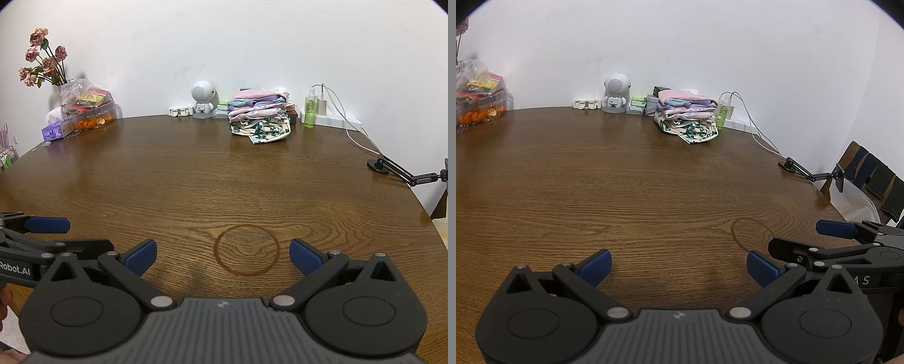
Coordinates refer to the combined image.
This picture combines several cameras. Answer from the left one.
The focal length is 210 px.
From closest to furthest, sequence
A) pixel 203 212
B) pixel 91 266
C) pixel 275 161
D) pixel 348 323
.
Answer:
pixel 348 323, pixel 91 266, pixel 203 212, pixel 275 161

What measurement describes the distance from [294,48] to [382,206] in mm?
568

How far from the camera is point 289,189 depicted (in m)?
0.337

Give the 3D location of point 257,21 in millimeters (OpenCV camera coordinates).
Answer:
(112, -565, 526)

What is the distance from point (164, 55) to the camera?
660mm

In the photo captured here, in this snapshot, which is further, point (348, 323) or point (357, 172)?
point (357, 172)

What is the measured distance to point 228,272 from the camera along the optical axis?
8.52 inches

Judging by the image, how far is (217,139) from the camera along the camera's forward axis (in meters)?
0.525

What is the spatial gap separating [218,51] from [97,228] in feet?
2.186

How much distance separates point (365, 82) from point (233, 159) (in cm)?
57.5

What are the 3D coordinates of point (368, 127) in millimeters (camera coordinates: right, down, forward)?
(537, -231, 618)

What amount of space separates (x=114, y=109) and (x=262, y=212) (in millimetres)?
853

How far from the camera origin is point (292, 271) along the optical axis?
0.211 metres

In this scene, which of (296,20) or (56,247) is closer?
(56,247)

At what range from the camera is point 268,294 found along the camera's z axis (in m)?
0.191

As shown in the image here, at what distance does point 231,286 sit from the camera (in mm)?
202

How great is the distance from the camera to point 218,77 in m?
0.672
